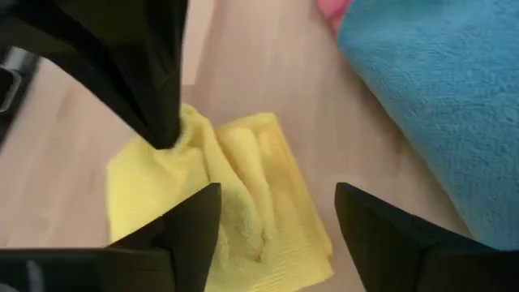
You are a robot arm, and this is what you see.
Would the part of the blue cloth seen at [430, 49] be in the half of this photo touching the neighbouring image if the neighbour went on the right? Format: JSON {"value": "yes"}
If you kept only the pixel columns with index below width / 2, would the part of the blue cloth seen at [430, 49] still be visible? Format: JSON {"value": "no"}
